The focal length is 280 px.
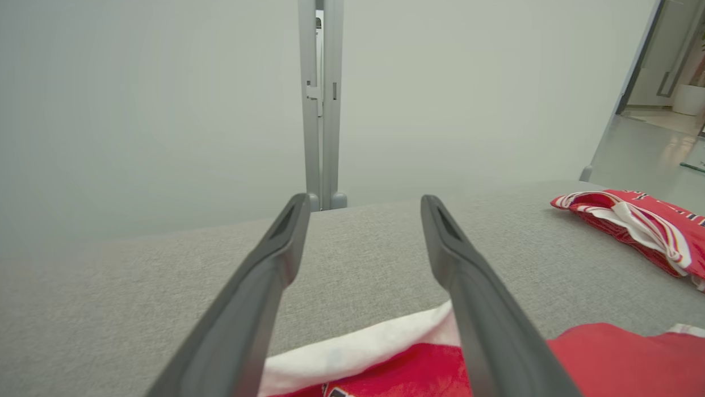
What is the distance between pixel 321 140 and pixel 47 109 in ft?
1.61

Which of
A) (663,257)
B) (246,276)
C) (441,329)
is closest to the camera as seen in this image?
(246,276)

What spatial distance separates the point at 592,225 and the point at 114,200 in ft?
2.74

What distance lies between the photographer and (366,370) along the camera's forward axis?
0.501 ft

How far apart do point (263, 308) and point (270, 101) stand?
0.56 m

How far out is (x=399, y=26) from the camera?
55.3 centimetres

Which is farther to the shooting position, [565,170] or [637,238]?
[565,170]

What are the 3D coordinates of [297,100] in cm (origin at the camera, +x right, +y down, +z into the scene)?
(-11.5, -20.4, 57.3)

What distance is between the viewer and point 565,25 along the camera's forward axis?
66.7cm

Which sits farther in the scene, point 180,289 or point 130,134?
point 130,134

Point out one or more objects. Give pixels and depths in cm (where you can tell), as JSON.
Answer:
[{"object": "white band", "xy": [356, 351]}, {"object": "jersey", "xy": [646, 226], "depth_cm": 31.0}]

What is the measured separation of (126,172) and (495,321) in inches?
26.64

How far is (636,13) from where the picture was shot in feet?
2.34

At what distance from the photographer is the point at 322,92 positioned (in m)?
0.58

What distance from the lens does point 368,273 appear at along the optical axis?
272mm

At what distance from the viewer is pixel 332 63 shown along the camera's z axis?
0.55 meters

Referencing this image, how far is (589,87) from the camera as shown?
0.79 metres

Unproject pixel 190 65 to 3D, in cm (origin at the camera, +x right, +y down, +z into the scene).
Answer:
(-29.1, -24.1, 48.7)
